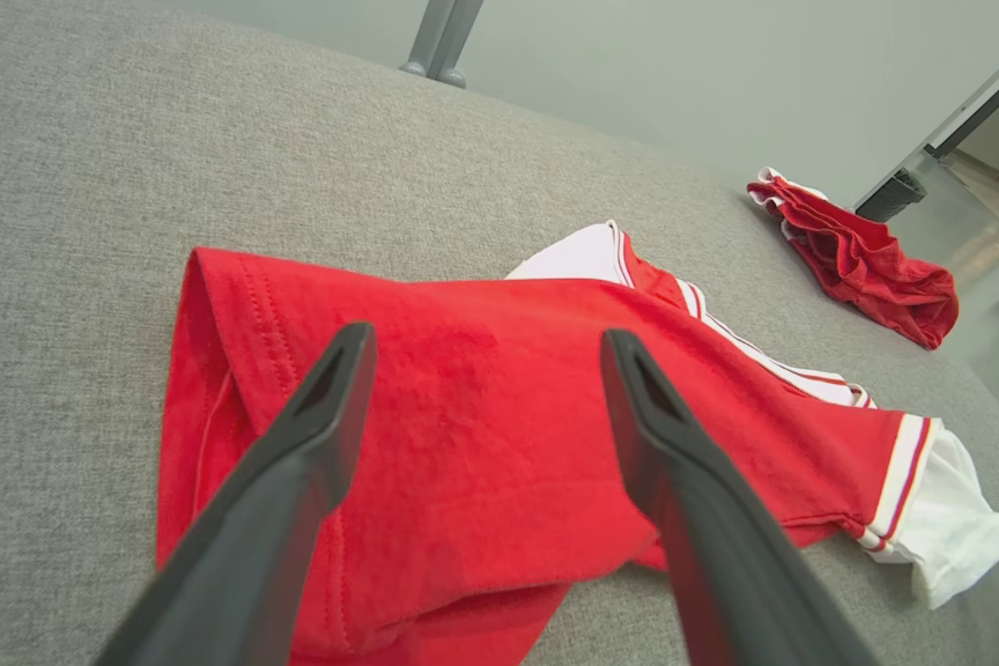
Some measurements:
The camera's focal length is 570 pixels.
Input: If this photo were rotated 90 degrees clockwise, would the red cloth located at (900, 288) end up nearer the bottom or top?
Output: Bottom
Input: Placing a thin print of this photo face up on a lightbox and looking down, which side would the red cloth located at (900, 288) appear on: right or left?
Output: Right
